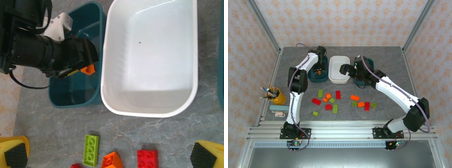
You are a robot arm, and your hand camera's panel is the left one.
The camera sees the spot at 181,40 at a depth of 0.309 metres.
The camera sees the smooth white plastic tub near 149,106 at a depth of 0.316 metres.
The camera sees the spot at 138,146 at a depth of 0.315 metres.
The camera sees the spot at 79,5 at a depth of 0.514 metres.
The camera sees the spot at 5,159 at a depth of 0.074 metres.
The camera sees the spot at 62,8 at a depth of 0.564 metres.
